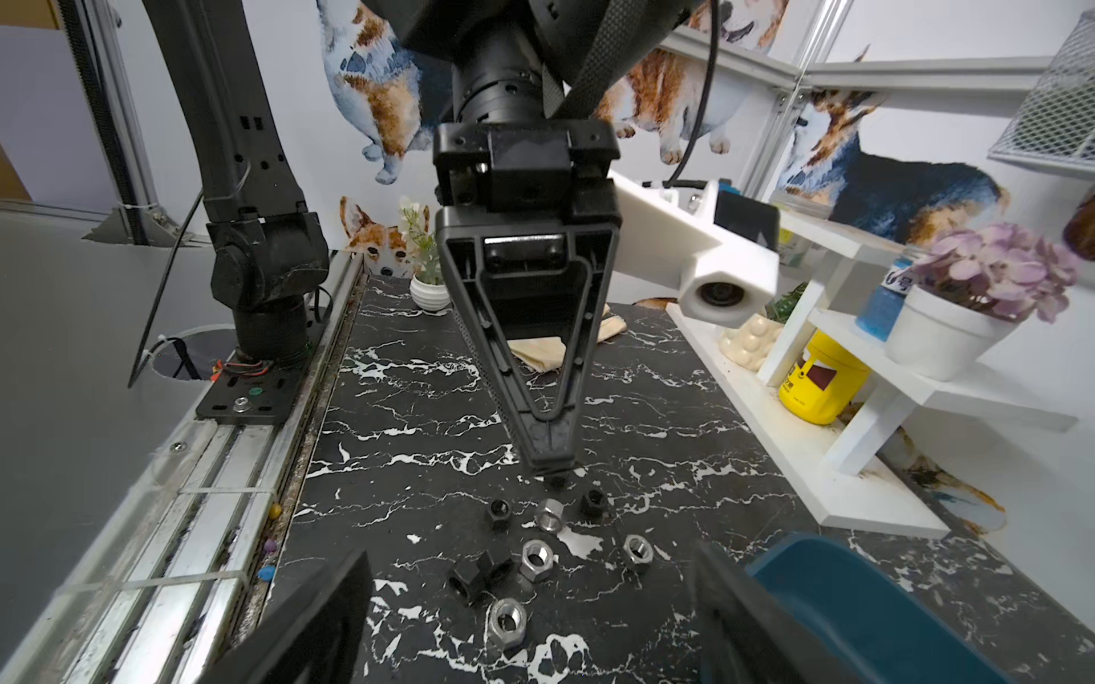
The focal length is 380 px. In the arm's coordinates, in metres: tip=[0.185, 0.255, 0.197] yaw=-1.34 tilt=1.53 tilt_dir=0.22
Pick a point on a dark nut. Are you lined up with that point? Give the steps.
Dark nut: pixel (499, 511)
Spot straight below the gripper: below the image
Offset right in the image ~ 0.014 m
Offset up in the image ~ 0.158 m
Image right, in the arm's axes = (cos(yaw), sin(yaw)) = (cos(-1.34), sin(-1.34)) = (0.229, -0.973)
Image up, in the arm's axes = (-sin(yaw), cos(yaw)) = (0.973, 0.229)
Move = offset right * image right + offset up * image up = 0.014 * (0.229, -0.973) + 0.158 * (0.973, 0.229) = (0.157, 0.023) m
Target = tip + move = (0.185, 0.255) + (0.157, 0.023) = (0.342, 0.278) m
Distance to move = sqrt(0.157**2 + 0.023**2) = 0.159 m
Lined up (within 0.02 m)? 0.159 >= 0.02, so no
